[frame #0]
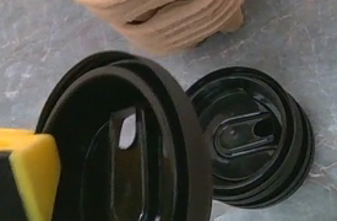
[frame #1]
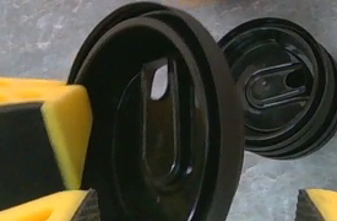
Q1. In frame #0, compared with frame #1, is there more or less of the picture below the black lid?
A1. less

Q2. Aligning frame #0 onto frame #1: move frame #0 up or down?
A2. up

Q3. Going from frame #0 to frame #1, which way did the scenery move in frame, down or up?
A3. up

